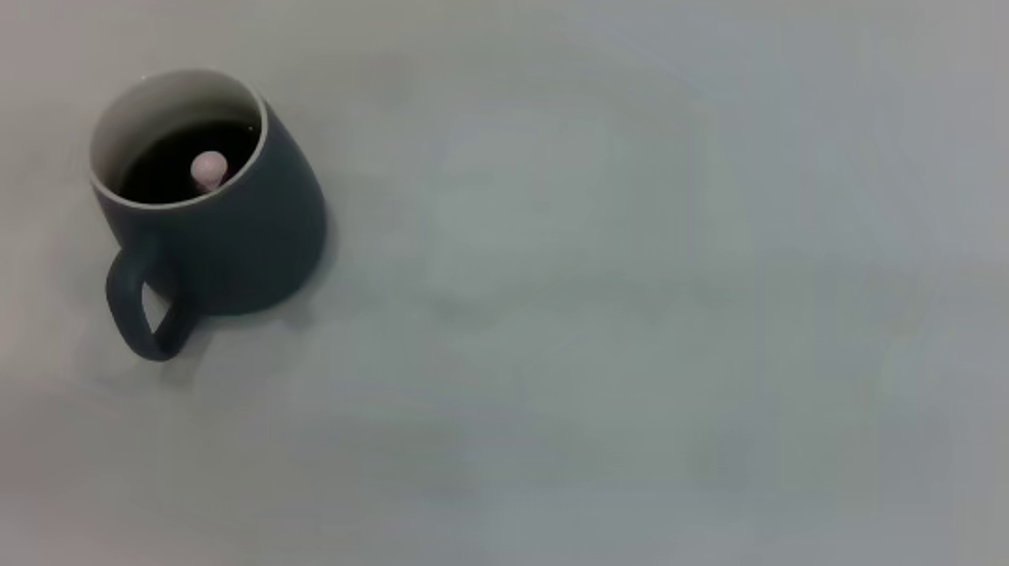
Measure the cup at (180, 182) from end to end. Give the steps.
Physical size ≈ 11.3 cm
Edges: (133, 89), (246, 312)
Apparent size = sqrt((246 - 133)^2 + (312 - 89)^2) = 250 px
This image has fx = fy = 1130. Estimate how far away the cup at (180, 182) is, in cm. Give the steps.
Depth = focal length * physical size / apparent size = 1130 * 11.3 / 250 = 51.1 cm
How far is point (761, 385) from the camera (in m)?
0.536
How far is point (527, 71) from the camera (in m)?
0.633
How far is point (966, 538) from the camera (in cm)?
49.8
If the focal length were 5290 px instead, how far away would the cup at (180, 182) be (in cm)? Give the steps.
Depth = focal length * physical size / apparent size = 5290 * 11.3 / 250 = 239.1 cm
